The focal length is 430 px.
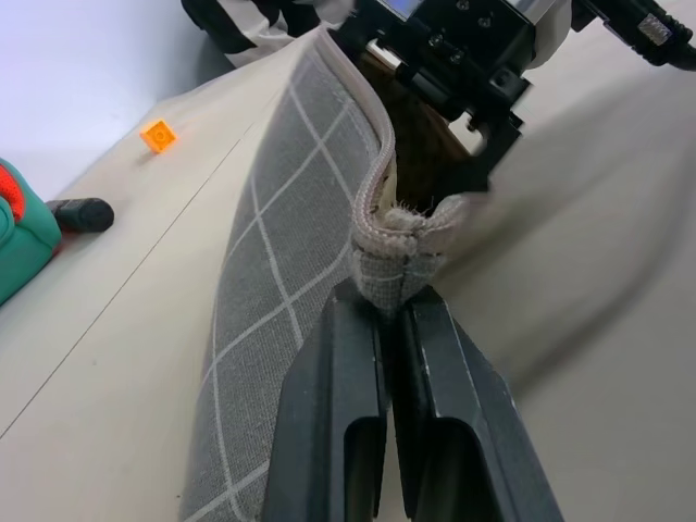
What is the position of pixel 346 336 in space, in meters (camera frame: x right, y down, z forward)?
(0.000, 0.012, 0.067)

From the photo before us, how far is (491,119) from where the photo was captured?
163 millimetres

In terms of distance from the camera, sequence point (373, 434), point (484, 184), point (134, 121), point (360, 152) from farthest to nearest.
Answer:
point (134, 121), point (484, 184), point (360, 152), point (373, 434)

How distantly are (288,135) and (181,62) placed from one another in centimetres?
79.3

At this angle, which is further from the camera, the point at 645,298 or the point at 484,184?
the point at 484,184

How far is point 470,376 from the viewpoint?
6.3 cm

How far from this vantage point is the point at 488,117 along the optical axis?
0.163 meters

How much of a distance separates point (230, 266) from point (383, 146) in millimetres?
89

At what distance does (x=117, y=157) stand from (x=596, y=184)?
66.3 centimetres

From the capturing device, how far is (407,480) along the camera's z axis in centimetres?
6.8

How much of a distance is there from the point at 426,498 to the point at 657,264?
0.412 ft

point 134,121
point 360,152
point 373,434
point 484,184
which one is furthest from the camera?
point 134,121

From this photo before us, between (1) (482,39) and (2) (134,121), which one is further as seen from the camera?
(2) (134,121)

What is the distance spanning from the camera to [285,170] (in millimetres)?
154

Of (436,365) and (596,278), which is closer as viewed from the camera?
(436,365)

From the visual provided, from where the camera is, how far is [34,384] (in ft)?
0.919

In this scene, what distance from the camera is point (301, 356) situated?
0.067 meters

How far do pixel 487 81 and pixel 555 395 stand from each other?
0.358 ft

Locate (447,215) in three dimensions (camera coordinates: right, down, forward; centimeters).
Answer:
(1.7, -0.8, 7.0)

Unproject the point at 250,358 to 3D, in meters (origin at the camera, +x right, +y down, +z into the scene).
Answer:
(-0.029, 0.030, 0.133)

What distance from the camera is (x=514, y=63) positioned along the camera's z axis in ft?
0.500

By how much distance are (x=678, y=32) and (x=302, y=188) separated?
149 mm

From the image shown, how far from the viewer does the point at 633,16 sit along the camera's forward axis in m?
0.153
